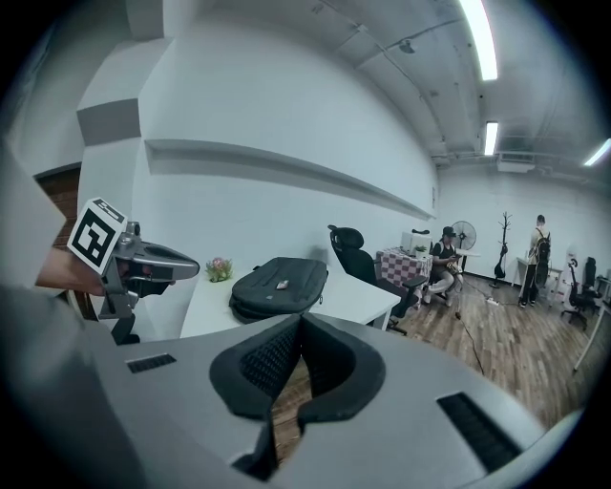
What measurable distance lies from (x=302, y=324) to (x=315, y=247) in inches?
45.70

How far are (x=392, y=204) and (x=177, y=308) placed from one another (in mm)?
2690

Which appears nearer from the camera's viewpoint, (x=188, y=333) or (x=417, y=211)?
(x=188, y=333)

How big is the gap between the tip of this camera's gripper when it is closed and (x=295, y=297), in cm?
38.7

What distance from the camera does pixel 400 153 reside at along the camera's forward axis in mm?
1671

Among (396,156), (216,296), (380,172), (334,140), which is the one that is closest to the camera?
(216,296)

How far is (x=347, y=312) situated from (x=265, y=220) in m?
0.786

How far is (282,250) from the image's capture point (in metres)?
1.092

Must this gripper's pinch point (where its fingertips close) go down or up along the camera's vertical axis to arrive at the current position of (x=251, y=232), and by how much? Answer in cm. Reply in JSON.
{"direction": "up", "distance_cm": 11.7}

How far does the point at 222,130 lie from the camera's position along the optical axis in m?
0.621

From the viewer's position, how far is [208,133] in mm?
587

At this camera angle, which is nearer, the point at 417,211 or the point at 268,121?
the point at 268,121

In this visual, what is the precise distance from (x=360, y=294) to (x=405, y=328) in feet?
4.222

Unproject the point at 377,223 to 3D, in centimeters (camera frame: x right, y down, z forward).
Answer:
(95.6, -24.6, 175.1)

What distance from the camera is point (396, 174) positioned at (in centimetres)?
163.7

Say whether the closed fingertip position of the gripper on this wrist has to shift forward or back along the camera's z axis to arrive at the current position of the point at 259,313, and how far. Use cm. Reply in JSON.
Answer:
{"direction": "forward", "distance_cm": 27.4}

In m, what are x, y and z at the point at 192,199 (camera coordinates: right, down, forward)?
(-0.671, -0.257, 0.721)

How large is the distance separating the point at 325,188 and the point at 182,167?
42.45 inches

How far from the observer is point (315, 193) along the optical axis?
1.183 m

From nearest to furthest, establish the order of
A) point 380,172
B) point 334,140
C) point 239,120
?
point 239,120, point 334,140, point 380,172

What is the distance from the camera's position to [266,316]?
0.376 metres

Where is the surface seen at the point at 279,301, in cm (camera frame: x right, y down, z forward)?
(-7.8, 18.6, 42.9)

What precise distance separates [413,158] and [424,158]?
84.0 cm

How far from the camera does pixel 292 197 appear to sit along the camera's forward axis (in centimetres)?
107.6

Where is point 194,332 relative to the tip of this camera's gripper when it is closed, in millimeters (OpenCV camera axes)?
(-294, 196, 192)

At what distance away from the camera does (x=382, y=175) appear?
56.76 inches
